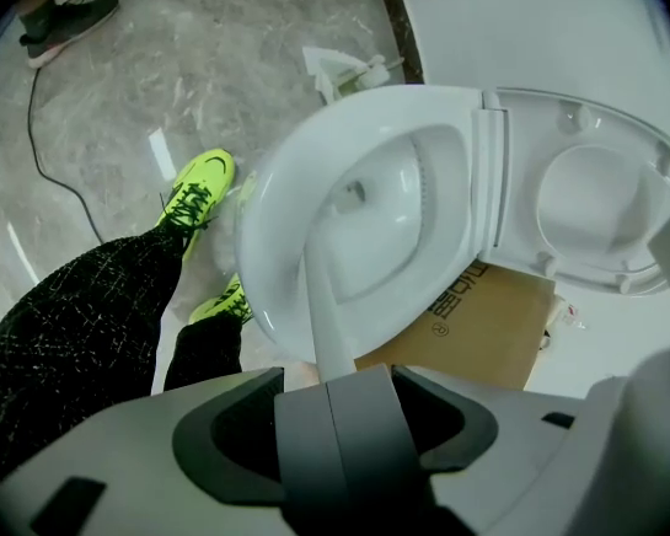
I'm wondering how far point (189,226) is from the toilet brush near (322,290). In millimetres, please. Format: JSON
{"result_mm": 369}
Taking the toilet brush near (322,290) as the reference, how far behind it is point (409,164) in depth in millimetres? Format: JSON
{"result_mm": 236}
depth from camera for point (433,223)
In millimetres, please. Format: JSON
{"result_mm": 404}
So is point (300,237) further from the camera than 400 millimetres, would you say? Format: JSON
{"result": false}
